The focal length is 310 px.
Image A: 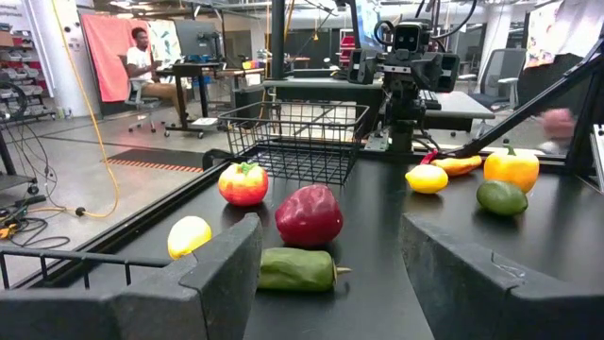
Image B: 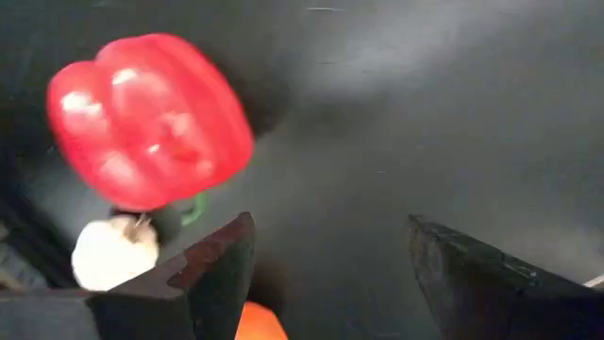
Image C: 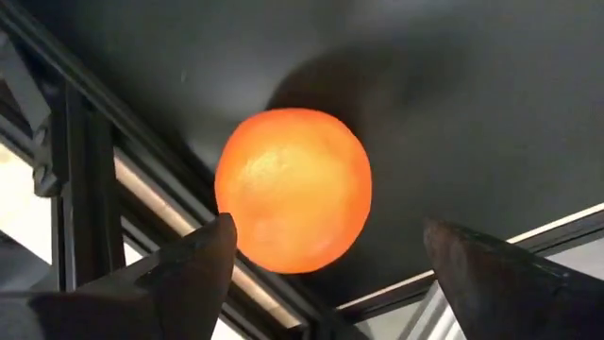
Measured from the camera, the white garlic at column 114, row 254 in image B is 18 cm away.
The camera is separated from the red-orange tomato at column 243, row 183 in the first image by 48 cm.
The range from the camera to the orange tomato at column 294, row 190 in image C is 12 cm.
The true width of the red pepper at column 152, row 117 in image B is 8 cm.
